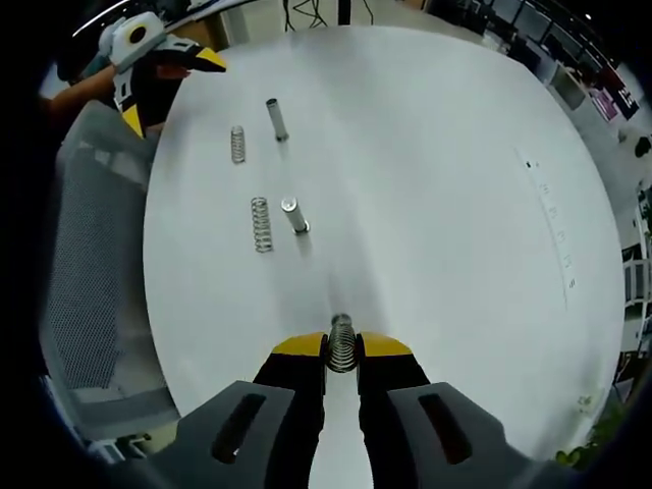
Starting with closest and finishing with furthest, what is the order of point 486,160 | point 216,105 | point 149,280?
1. point 149,280
2. point 486,160
3. point 216,105

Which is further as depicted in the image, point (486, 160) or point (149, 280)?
point (486, 160)

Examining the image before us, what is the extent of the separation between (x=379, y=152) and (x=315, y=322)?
0.189 meters

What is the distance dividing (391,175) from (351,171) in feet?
0.139

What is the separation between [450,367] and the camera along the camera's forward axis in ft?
0.545

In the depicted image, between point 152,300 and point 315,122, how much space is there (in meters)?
0.292

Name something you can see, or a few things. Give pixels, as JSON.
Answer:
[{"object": "mesh chair", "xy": [93, 256]}]

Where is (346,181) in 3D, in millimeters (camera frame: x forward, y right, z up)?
(214, 13, 61)

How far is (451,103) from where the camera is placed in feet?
0.844

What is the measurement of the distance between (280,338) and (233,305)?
0.054m

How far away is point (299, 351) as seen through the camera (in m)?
0.089

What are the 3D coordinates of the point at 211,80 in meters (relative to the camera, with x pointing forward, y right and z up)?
(0.276, -0.234, 0.307)

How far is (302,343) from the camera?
9.6cm

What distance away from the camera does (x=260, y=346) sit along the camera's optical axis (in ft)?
0.567

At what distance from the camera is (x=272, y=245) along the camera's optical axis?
7.76 inches

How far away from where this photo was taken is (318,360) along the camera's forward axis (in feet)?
0.273

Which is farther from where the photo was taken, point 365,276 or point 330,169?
point 330,169

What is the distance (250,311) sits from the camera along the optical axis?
18.1 centimetres
